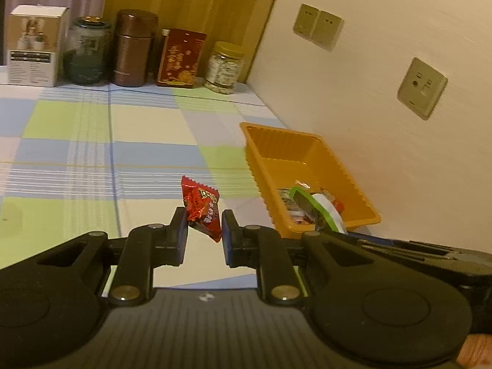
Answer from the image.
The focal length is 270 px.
* **the brown canister depth estimate:** 64 cm
* **the yellow-lidded jar depth estimate:** 76 cm
* **the red tin depth estimate:** 69 cm
* **the checked tablecloth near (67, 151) depth estimate:** 44 cm
* **the white box depth estimate:** 51 cm
* **the red candy wrapper depth estimate:** 16 cm
